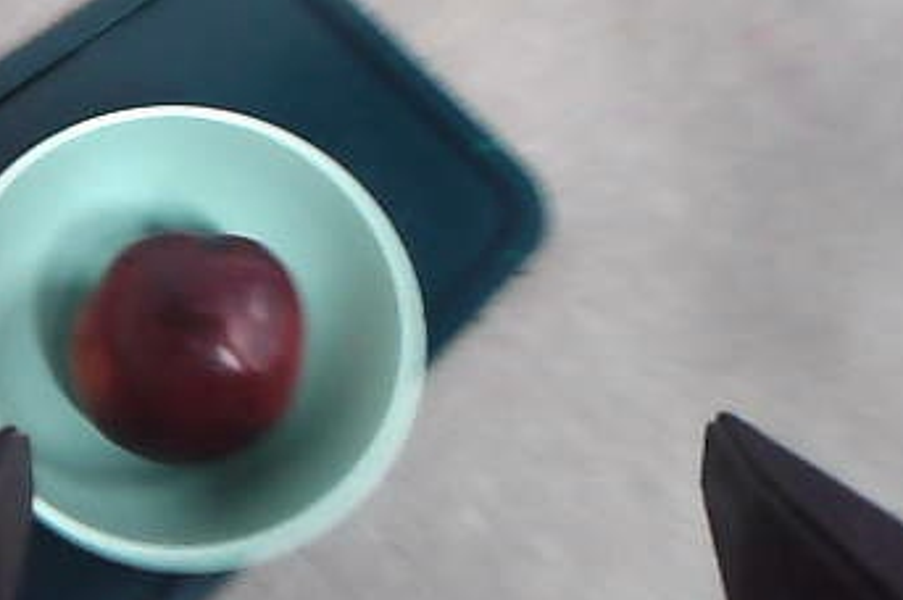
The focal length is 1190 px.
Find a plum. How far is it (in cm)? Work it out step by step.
Pixel: (188, 348)
Edge pixels: (72, 347), (304, 347)
Size in pixels = 304 - 72 = 232 px
Real size ~ 6.2 cm
Distance from the camera = focal length * real size / size in pixels = 1190 * 6.2 / 232 = 31.8 cm
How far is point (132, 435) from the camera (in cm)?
31.6
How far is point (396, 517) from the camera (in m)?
0.358
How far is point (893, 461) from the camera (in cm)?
41.5
